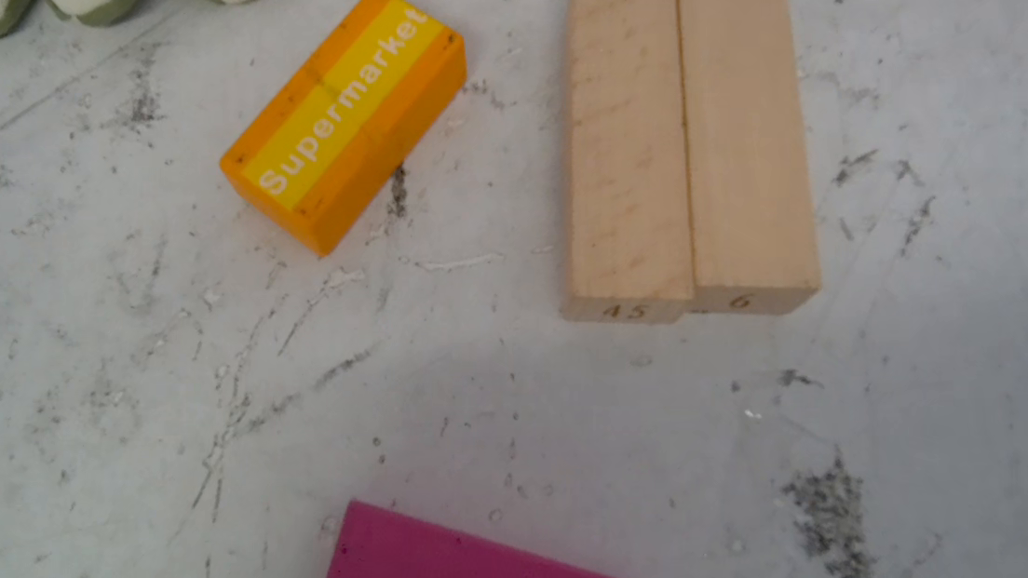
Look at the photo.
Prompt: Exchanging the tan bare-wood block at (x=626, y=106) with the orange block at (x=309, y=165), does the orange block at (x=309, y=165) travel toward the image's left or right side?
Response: Right.

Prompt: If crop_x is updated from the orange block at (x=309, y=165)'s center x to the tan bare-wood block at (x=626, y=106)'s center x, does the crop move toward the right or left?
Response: Right.

